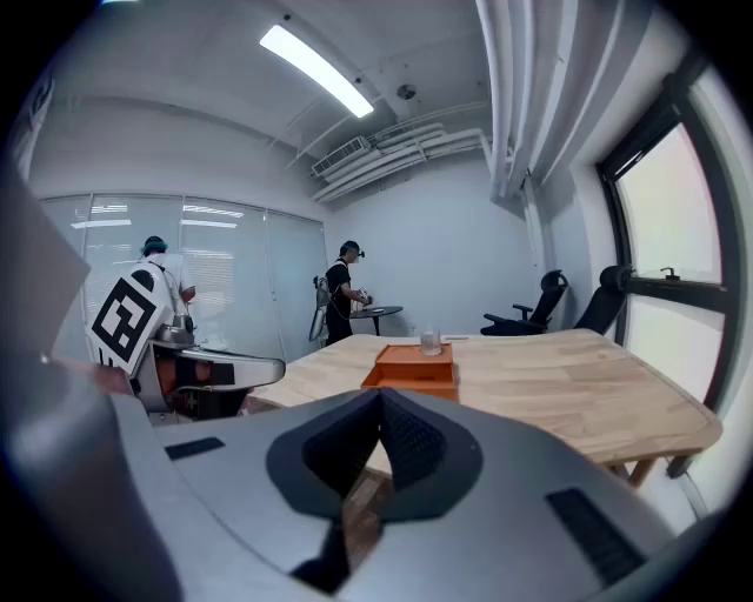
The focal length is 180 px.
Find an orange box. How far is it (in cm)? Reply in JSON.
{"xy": [401, 367], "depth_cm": 53.2}
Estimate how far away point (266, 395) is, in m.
0.508
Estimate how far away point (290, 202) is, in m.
2.424
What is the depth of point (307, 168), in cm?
263.5
